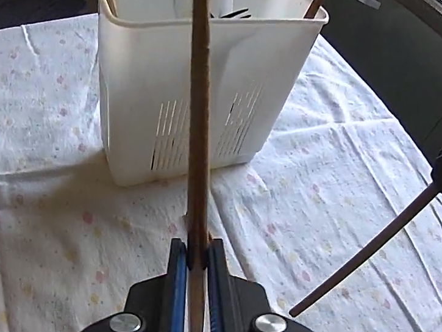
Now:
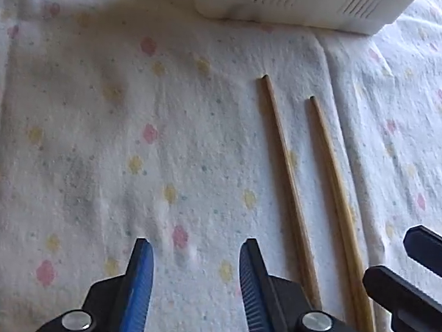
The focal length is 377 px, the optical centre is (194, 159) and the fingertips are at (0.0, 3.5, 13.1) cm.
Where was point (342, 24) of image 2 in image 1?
[221, 163]
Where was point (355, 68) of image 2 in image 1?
[235, 195]
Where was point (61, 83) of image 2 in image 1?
[36, 253]
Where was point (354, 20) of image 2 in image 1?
[229, 158]
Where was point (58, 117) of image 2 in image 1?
[39, 276]
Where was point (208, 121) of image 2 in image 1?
[136, 261]
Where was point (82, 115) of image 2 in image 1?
[54, 272]
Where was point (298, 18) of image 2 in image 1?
[185, 170]
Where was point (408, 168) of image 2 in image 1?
[290, 255]
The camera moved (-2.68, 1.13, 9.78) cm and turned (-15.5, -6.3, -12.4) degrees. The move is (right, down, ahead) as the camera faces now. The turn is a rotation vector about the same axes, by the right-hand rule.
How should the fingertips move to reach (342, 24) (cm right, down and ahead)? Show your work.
In image 1: (221, 163)
Lens distortion: too large to triangulate
Depth ≈ 21.2 cm
Right of the camera ≈ 9.3 cm
Down from the camera ≈ -8.5 cm
Offset = (right, down, depth) - fingertips = (9.3, -8.5, 21.2) - (0.0, 3.5, 13.1) = (9.3, -12.0, 8.1) cm
Would the fingertips close on that exact spot? no
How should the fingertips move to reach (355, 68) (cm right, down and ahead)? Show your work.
In image 1: (235, 195)
Lens distortion: too large to triangulate
Depth ≈ 21.0 cm
Right of the camera ≈ 9.8 cm
Down from the camera ≈ -5.5 cm
Offset = (right, down, depth) - fingertips = (9.8, -5.5, 21.0) - (0.0, 3.5, 13.1) = (9.8, -9.0, 7.9) cm
Would the fingertips close on that exact spot? no
